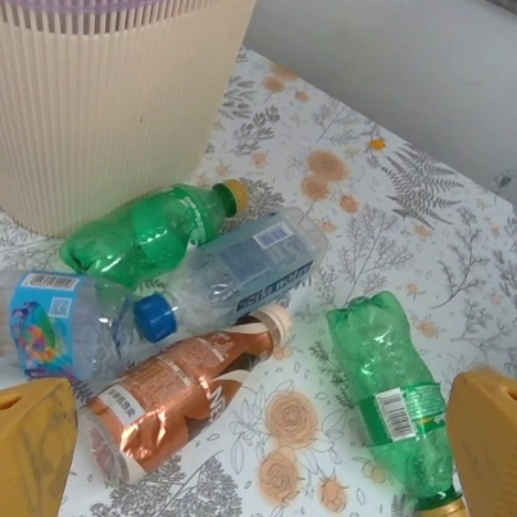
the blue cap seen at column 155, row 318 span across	3 cm
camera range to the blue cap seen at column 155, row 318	35 cm
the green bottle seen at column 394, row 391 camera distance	34 cm
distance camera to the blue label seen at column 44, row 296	30 cm
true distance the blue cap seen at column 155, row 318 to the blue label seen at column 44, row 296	8 cm
